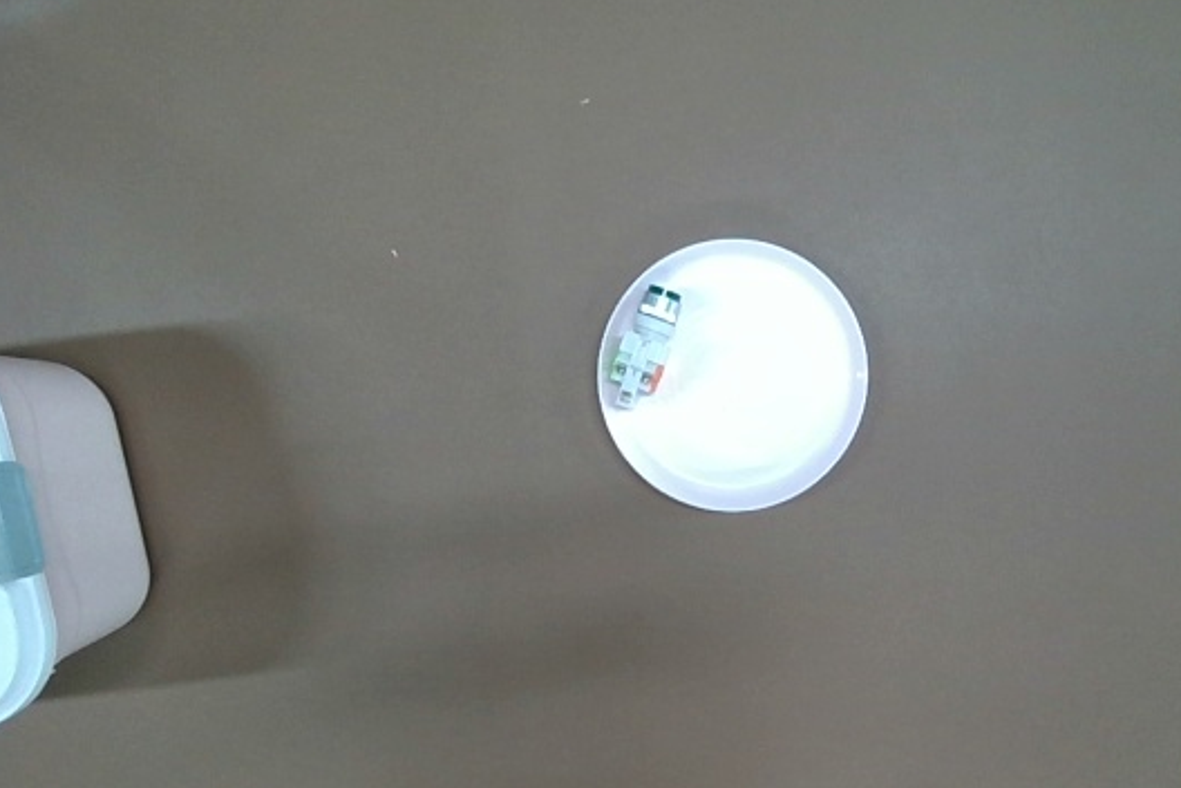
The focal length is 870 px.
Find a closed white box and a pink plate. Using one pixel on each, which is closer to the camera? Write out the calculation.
Closed white box: pixel (34, 524), depth ≈ 48.5 cm
Pink plate: pixel (772, 413), depth ≈ 60.6 cm
Comparison: 48.5 < 60.6
Answer: closed white box
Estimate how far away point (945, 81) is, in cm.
57.6
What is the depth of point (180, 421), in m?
0.617
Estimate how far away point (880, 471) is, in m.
0.615
